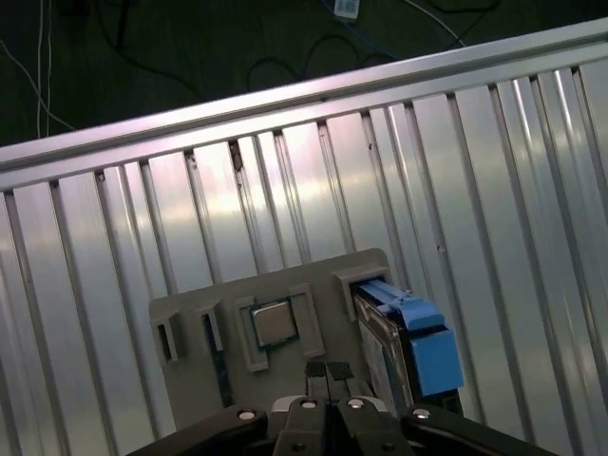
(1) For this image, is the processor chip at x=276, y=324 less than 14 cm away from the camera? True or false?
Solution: false
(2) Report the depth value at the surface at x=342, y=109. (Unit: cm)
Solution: 33.4 cm from the camera.
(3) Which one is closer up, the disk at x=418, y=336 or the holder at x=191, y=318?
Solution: The disk is closer.
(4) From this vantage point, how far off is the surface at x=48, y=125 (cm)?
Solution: The depth is 116.1 cm.
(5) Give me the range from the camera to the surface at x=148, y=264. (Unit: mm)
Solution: The surface at x=148, y=264 sits about 326 mm away.
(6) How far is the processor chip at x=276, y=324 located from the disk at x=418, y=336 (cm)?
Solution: Approximately 15.8 cm.
